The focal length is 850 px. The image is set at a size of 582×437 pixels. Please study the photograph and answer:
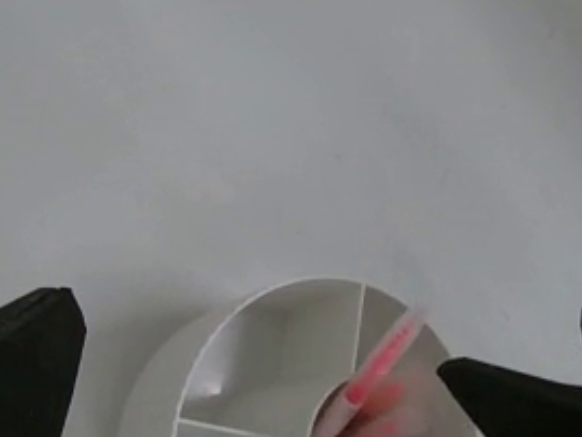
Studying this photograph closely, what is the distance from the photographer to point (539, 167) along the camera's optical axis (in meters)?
0.586

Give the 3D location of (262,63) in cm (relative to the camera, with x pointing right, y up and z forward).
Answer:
(-1.6, 8.9, 49.2)

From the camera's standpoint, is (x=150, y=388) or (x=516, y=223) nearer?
(x=150, y=388)

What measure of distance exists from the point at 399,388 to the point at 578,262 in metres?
0.291

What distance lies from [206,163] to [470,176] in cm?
18.7

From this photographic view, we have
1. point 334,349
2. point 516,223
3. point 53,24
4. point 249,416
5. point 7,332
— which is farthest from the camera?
point 516,223

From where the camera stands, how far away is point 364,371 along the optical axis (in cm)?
32.6

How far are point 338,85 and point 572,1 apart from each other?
0.837ft

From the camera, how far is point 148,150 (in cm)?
44.4

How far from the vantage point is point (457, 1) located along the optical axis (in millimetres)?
586

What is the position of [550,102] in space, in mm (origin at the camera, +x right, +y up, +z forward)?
(191, 85, 609)

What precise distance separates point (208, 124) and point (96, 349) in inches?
5.33

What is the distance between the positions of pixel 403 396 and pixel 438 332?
0.170 meters

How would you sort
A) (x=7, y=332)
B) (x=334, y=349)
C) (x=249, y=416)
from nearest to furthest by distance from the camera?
(x=7, y=332) < (x=249, y=416) < (x=334, y=349)

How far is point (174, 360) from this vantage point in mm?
364

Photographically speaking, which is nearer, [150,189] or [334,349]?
[334,349]

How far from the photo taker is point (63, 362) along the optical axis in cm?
14.7

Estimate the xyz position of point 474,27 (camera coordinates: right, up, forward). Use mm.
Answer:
(130, 135, 588)

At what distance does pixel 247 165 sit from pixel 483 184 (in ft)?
0.570

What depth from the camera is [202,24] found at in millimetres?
478

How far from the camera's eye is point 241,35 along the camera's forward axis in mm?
489

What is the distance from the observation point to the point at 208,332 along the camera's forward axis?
0.347 meters
